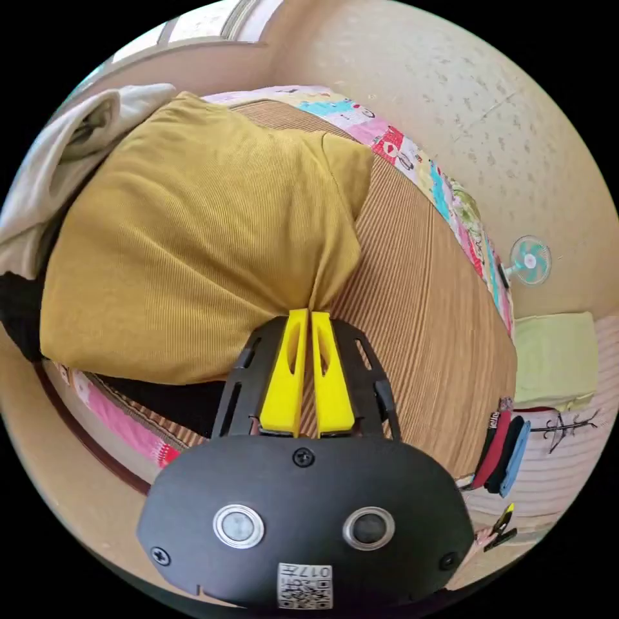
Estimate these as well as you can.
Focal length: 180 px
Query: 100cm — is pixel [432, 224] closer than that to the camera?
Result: Yes
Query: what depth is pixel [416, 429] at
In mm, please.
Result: The camera is 248mm from pixel [416, 429].
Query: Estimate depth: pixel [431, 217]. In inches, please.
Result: 18.3in.
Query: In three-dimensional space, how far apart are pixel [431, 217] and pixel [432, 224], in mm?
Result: 39mm or so.
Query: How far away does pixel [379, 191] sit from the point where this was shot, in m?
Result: Estimated at 0.357m.
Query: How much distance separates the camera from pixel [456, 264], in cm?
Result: Somewhere near 48.3cm.
